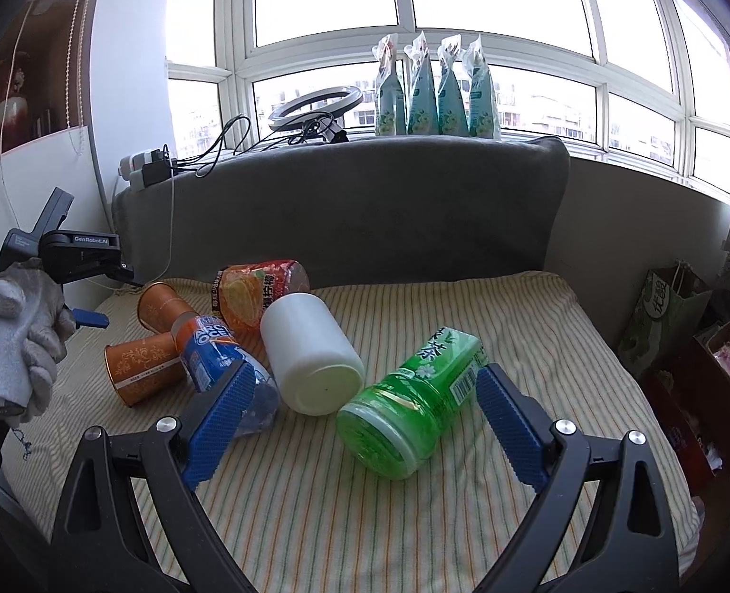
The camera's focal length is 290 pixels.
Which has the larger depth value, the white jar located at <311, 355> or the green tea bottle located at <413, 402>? the white jar
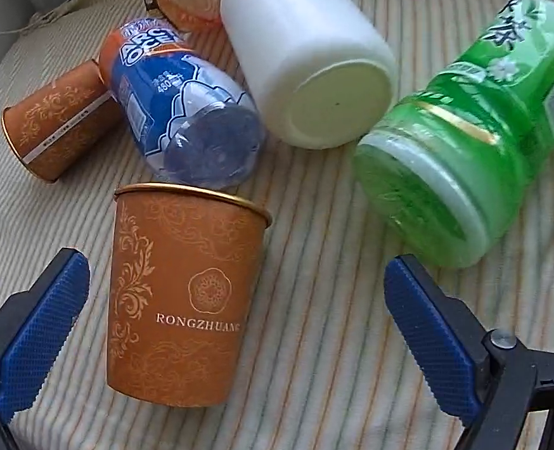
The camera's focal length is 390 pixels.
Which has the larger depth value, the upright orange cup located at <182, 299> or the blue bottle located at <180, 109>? the blue bottle
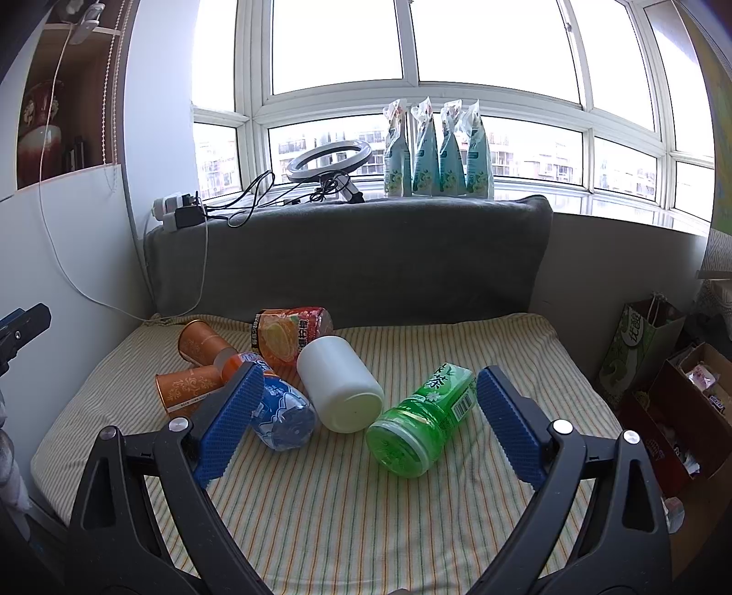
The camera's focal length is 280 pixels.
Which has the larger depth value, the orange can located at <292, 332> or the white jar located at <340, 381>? the orange can
